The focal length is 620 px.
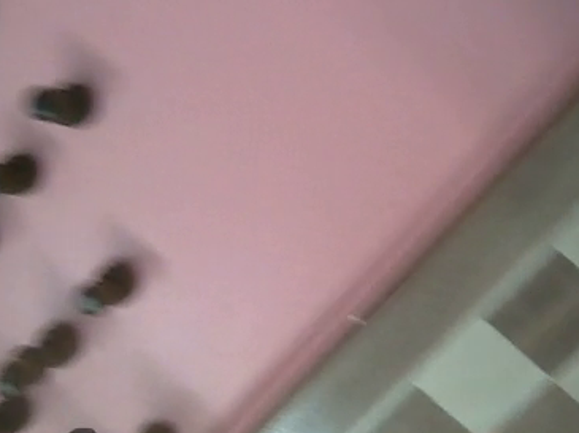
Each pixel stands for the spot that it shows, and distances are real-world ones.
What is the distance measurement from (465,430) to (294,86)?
0.13m

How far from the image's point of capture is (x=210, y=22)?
0.21 meters

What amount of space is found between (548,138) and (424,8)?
0.06m

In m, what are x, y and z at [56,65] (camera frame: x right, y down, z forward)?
(-0.083, -0.054, 0.223)

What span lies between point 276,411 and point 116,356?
0.228ft

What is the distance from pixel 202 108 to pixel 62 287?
8.8cm

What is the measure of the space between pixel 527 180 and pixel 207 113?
0.353 feet

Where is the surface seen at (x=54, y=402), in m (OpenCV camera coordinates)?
(-0.094, 0.075, 0.245)

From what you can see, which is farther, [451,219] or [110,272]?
[110,272]

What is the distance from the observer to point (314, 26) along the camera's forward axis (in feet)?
0.69

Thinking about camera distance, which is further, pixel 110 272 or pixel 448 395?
pixel 110 272

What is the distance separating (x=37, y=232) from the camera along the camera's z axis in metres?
0.23

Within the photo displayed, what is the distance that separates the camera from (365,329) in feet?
0.66

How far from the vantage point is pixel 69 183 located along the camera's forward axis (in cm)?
22.9

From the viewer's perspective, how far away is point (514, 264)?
190mm

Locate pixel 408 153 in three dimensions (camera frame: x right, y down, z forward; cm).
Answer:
(4.0, -2.1, 21.0)

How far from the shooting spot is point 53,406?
0.24m

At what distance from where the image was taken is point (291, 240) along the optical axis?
220mm

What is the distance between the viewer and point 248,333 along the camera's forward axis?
228 millimetres
